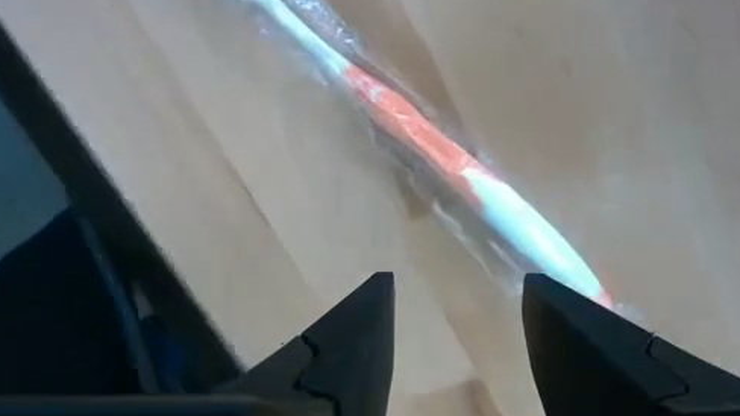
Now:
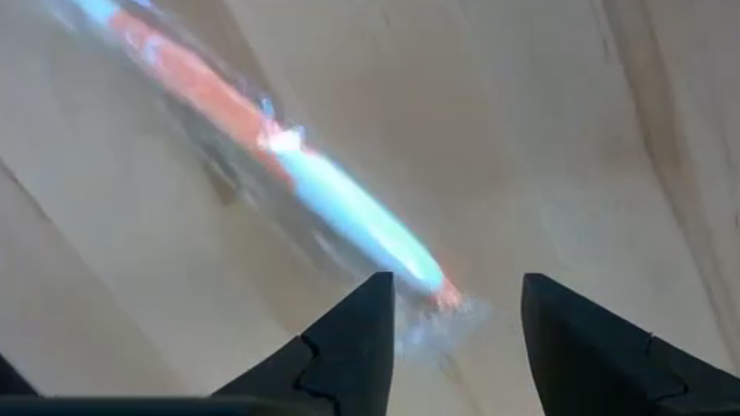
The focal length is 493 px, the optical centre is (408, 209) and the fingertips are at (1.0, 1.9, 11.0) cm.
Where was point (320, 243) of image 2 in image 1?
[498, 253]
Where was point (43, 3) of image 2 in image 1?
[295, 62]
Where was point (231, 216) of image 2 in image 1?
[419, 227]
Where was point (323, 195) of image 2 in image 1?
[508, 218]
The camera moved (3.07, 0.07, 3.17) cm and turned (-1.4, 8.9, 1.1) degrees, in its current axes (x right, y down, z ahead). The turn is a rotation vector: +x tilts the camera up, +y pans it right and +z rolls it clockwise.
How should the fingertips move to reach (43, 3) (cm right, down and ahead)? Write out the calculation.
Match in image 1: (295, 62)
Lens distortion: small
Without the rotation = (295, 62) rotated by (1.4, -8.9, -1.1) degrees = (206, 44)
Parallax in x = 206 - 43 = 163 px
Pixels from centre = 206 - 408 = -202 px
Depth = (focal length * move right - pixels from centre * move ahead) / parallax = (493 * 3.07 - (-202) * 3.17) / 163 = (1513.51 - (-640.34)) / 163 = 2153.85 / 163 = 13.2 cm
Right of the camera ≈ -9.9 cm
Down from the camera ≈ -5.6 cm
From the fingertips = (right, down, depth) - fingertips = (-9.9, -5.6, 13.2) - (1.0, 1.9, 11.0) = (-10.9, -7.5, 2.2) cm
Between the fingers? no
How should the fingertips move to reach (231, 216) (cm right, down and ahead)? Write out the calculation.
Match in image 1: (419, 227)
Lens distortion: small
Without the rotation = (419, 227) rotated by (1.4, -8.9, -1.1) degrees = (342, 216)
Parallax in x = 342 - 231 = 111 px
Pixels from centre = 342 - 408 = -66 px
Depth = (focal length * move right - pixels from centre * move ahead) / parallax = (493 * 3.07 - (-66) * 3.17) / 111 = (1513.51 - (-209.22)) / 111 = 1722.73 / 111 = 15.5 cm
Right of the camera = (x - centre x) * depth / focal length = (231 - 408) * 15.5 / 493 = -5.6 cm
Down from the camera = (y - centre y) * depth / focal length = (216 - 209) * 15.5 / 493 = 0.2 cm
From the fingertips = (right, down, depth) - fingertips = (-5.6, 0.2, 15.5) - (1.0, 1.9, 11.0) = (-6.6, -1.7, 4.5) cm
Between the fingers? no
